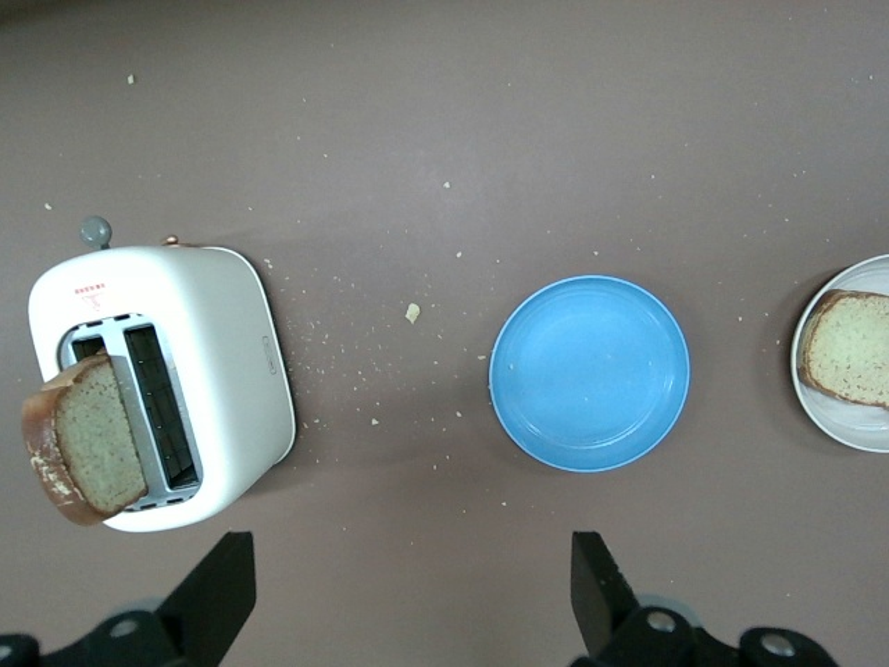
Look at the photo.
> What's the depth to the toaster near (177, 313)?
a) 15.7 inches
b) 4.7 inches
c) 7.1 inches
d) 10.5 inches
a
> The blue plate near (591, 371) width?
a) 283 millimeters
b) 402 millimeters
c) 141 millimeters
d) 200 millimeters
d
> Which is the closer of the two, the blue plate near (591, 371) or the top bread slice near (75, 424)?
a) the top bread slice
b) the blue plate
a
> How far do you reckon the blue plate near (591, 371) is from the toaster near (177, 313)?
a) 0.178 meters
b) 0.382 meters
b
